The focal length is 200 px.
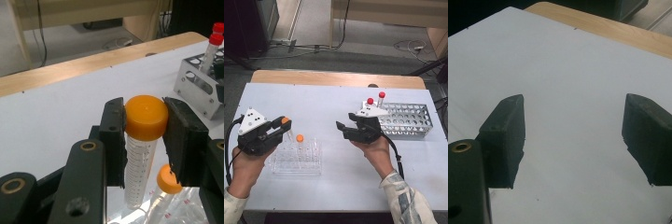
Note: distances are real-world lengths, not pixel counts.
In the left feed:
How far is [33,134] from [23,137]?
0.014 metres

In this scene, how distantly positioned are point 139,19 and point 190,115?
7.183 ft

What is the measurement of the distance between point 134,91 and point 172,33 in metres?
1.331

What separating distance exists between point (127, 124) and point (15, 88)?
41.0 cm

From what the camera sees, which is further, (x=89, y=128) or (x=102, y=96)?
(x=102, y=96)

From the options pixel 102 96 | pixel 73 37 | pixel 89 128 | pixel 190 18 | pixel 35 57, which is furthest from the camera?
pixel 73 37

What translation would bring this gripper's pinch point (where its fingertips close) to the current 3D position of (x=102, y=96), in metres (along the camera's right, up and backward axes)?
(-0.035, 0.038, -0.289)

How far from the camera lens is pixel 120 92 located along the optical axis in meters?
0.412

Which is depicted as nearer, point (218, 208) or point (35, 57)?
point (218, 208)

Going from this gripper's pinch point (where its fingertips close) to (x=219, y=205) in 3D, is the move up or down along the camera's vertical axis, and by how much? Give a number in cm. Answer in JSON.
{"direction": "down", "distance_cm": 2.5}

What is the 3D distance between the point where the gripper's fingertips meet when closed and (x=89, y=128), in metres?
0.237

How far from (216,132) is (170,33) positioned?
4.633 ft

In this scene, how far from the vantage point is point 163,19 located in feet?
6.538

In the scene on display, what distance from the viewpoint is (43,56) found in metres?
1.827

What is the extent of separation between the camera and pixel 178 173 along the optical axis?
83 millimetres

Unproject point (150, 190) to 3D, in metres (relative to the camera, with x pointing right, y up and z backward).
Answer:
(0.051, -0.104, -0.265)

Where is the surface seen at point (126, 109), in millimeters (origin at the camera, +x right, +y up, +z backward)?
(8, 1, -104)

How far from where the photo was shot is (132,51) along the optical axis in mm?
581

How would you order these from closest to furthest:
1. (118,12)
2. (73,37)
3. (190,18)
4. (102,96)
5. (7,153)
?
(7,153) < (102,96) < (190,18) < (118,12) < (73,37)

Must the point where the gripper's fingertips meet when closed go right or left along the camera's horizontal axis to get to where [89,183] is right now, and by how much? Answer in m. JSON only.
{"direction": "left", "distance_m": 0.022}

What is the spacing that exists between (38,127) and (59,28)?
89.07 inches

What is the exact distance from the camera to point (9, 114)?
1.182 feet

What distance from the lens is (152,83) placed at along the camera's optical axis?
0.440 m

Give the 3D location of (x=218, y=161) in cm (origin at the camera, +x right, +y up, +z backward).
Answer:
(3.4, -1.6, -6.2)

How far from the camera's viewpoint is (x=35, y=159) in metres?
0.298

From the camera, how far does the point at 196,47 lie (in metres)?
0.575

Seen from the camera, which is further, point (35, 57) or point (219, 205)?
point (35, 57)
